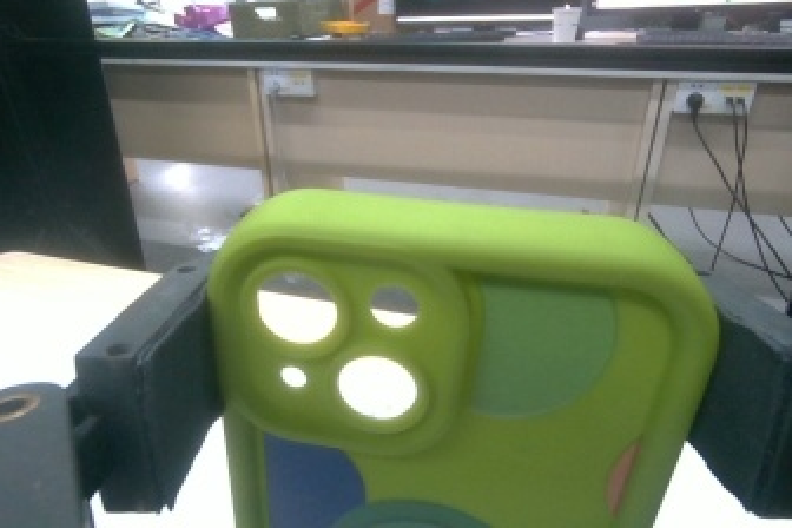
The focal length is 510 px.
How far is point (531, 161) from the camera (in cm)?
153.1
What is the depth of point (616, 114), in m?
1.40
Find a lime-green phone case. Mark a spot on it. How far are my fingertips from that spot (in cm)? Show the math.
Where the fingertips would meet: pixel (426, 285), depth ≈ 11.2 cm
Lime-green phone case: pixel (482, 404), depth ≈ 8.3 cm
Ahead = object depth - fingertip depth = 8.3 - 11.2 = -2.9 cm
Right of the fingertips ≈ 0.7 cm
Down from the fingertips ≈ 1.7 cm
Distance = √(ahead² + right² + down²) = √((-2.9)² + 0.7² + 1.7²) = 3.4 cm
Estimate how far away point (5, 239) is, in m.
1.42
